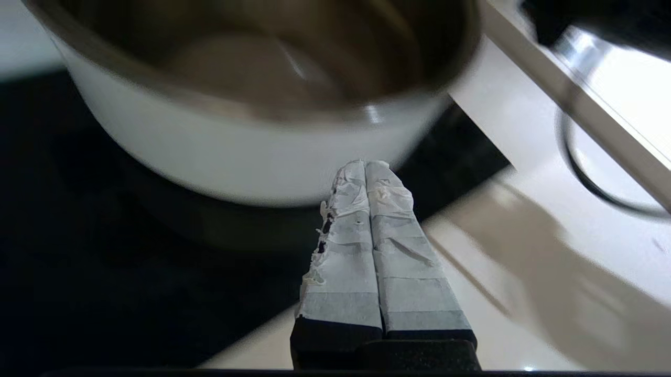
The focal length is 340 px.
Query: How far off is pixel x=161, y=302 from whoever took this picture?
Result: Pixel x=161, y=302 has a depth from the camera of 9.1 inches.
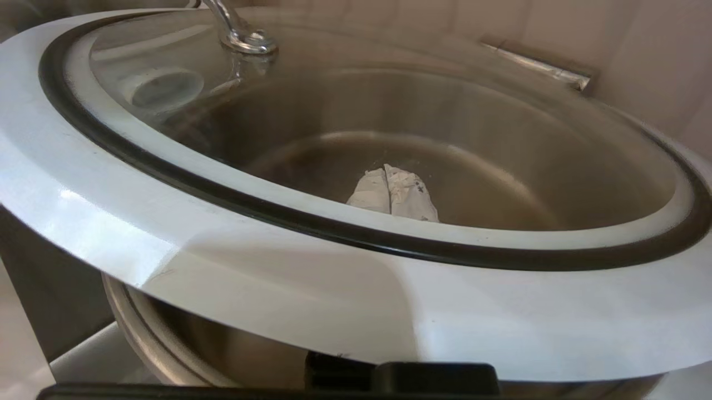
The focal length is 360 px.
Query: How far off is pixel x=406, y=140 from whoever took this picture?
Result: Pixel x=406, y=140 has a depth from the camera of 12.1 inches.
